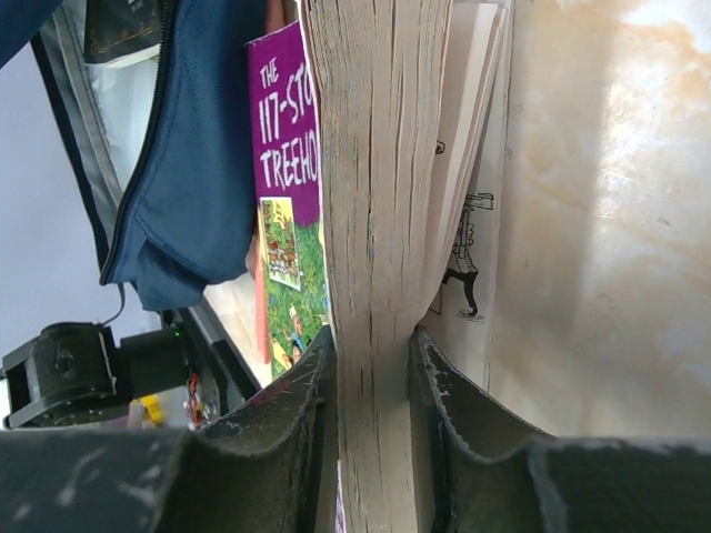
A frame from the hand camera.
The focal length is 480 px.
Of the two, the spot at pixel (x=684, y=79) and the page block at (x=376, y=167), which is closest to the camera?

the spot at pixel (x=684, y=79)

Give me the direct distance from the spot at pixel (x=246, y=179) to the bag at (x=188, y=167). Give it in cm.

2.7 cm

Depth reading at the spot at pixel (x=653, y=96), in cm?

9.4 cm

From this vantage point, how far off is the bag at (x=188, y=167), in cm?

23.4 cm

Which has more distance from the camera: the spot at pixel (x=260, y=157) or the spot at pixel (x=581, y=225)?

the spot at pixel (x=260, y=157)

For this photo, is the spot at pixel (x=57, y=259) or the spot at pixel (x=246, y=179) closer to the camera?

the spot at pixel (x=246, y=179)

depth from camera for the spot at pixel (x=229, y=99)
Give it in cm.

21.4 cm

How far is it from the spot at pixel (x=229, y=99) over to the page block at (x=376, y=167), in cm?

12.3 cm

